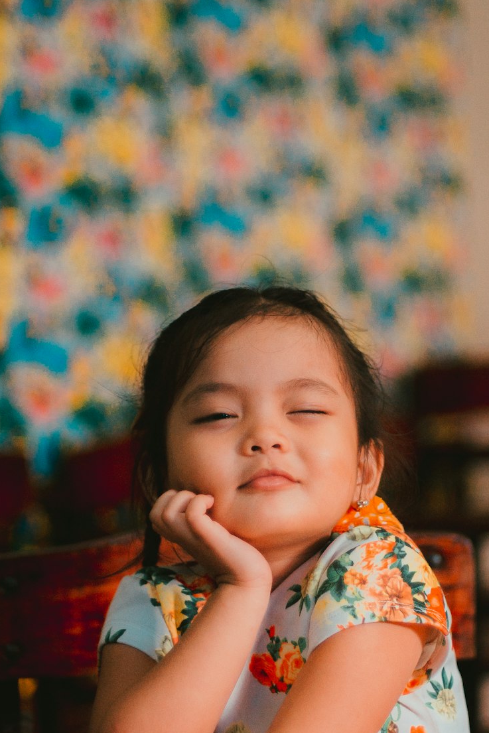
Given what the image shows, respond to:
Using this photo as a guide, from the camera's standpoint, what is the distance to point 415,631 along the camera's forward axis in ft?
2.88

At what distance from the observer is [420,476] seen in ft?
10.7

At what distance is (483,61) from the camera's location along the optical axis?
355 cm

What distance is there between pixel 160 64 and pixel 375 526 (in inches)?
82.7

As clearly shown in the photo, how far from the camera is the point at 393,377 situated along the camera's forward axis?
10.7ft

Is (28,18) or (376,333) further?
(376,333)

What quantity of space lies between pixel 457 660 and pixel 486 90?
2620mm

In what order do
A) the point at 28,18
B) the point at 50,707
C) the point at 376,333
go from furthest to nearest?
the point at 376,333 → the point at 28,18 → the point at 50,707

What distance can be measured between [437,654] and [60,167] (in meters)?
1.95

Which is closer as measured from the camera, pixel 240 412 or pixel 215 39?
pixel 240 412

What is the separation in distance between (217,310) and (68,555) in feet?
1.04

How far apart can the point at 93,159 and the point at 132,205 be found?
15 cm

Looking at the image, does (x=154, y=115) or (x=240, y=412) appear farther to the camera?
(x=154, y=115)

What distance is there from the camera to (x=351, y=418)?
1011 mm

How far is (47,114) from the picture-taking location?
8.65 ft

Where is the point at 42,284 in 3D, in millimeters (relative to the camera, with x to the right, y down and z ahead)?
(-471, -190, 2615)

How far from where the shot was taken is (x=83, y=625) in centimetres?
115

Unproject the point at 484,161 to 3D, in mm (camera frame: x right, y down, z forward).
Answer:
(763, -652, 3547)

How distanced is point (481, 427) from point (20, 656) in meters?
2.55

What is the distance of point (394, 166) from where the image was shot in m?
3.35

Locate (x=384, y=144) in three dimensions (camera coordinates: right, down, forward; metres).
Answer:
(0.42, -0.66, 3.33)

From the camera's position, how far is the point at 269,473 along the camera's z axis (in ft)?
3.02

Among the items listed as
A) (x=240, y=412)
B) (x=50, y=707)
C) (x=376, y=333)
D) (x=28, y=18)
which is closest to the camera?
(x=240, y=412)
